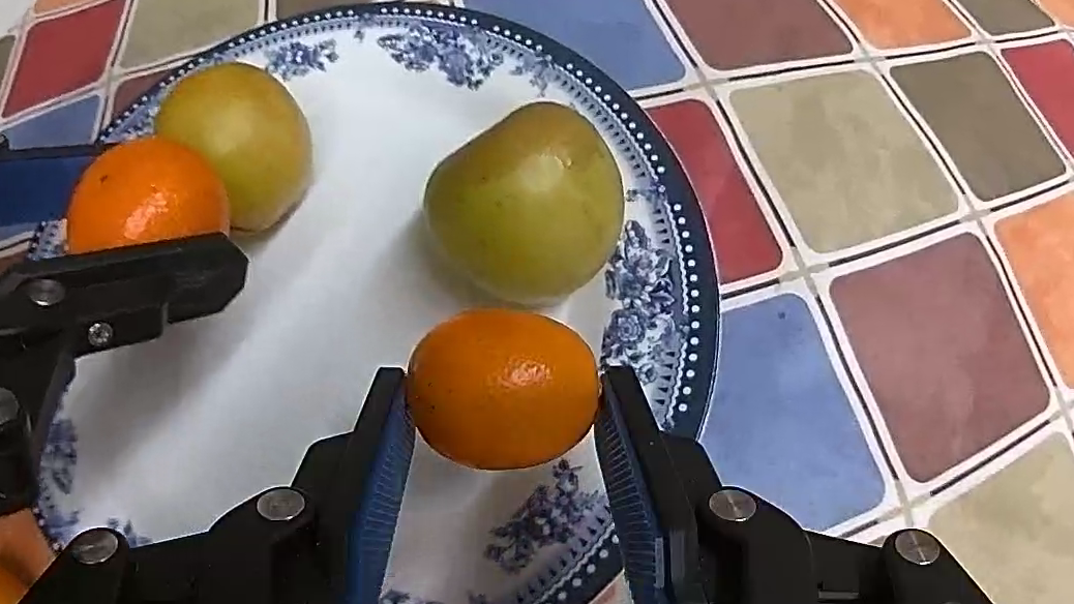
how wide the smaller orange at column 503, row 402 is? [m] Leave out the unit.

0.034

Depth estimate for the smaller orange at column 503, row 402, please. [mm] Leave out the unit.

103

